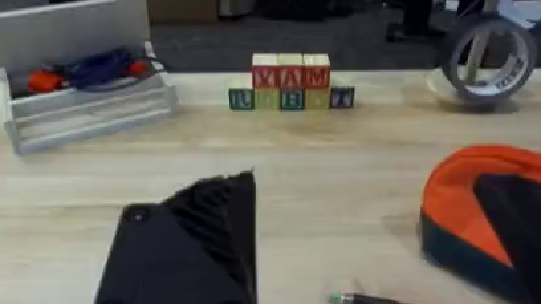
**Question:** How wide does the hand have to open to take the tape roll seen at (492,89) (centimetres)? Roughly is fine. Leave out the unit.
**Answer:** 10

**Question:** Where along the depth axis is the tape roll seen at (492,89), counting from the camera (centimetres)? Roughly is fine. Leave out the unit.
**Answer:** 57

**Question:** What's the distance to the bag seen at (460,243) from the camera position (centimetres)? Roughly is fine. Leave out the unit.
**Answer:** 37

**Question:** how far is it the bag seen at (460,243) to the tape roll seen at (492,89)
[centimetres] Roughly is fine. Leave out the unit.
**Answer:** 27

